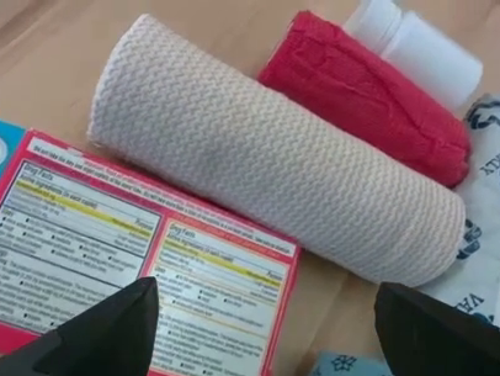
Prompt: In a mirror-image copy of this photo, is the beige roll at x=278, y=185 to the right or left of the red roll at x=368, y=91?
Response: Right.

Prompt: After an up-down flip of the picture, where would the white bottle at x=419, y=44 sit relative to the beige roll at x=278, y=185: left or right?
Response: Right.

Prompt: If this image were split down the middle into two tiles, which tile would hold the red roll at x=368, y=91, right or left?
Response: Right.

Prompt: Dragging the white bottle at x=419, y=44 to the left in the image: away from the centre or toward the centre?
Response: Toward the centre.

